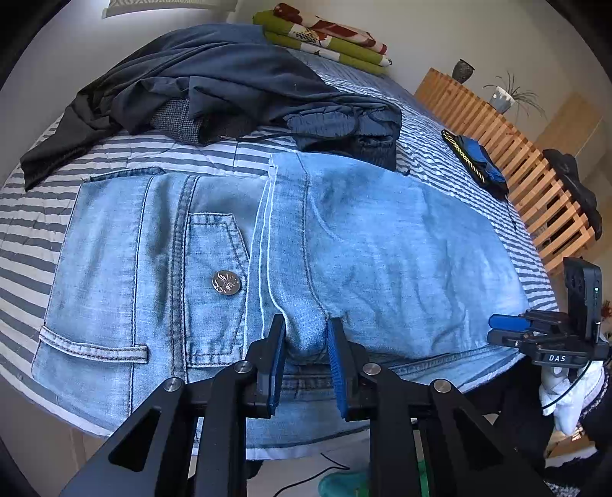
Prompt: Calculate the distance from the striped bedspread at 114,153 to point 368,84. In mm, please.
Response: 1063 mm.

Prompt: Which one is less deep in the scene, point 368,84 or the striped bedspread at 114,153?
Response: The striped bedspread at 114,153.

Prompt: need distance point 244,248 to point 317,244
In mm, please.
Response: 50 mm.

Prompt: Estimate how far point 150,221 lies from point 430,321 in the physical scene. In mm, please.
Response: 219 mm.

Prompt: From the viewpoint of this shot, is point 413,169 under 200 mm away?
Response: No.

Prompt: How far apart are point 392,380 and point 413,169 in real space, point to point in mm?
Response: 411 mm.

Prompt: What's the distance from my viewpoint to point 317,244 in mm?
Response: 154 mm.

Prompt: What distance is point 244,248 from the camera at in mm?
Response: 157 mm.

